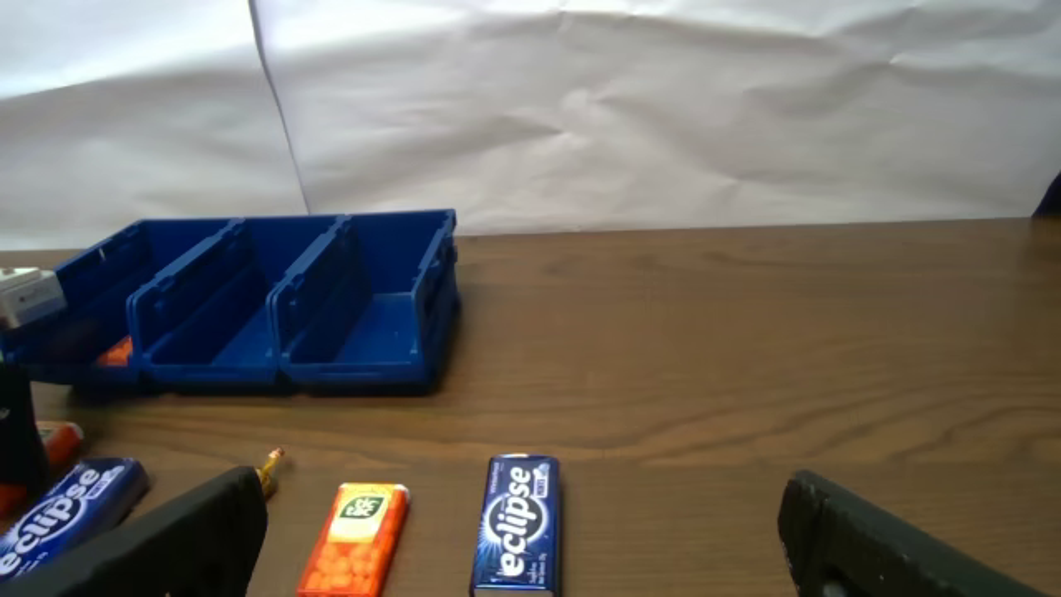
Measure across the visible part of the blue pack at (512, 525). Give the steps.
Actual span: about 3.8 cm
Endpoints: (479, 525), (559, 525)
Span in the image = 559 - 479 = 80 px
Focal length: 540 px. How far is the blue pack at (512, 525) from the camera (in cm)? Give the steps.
Depth = focal length * actual span / span in the image = 540 * 3.8 / 80 = 25.6 cm
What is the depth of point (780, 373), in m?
0.384
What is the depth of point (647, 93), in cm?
52.4
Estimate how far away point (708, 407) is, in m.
0.358
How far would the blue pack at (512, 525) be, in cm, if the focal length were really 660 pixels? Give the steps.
Depth = focal length * actual span / span in the image = 660 * 3.8 / 80 = 31.4 cm
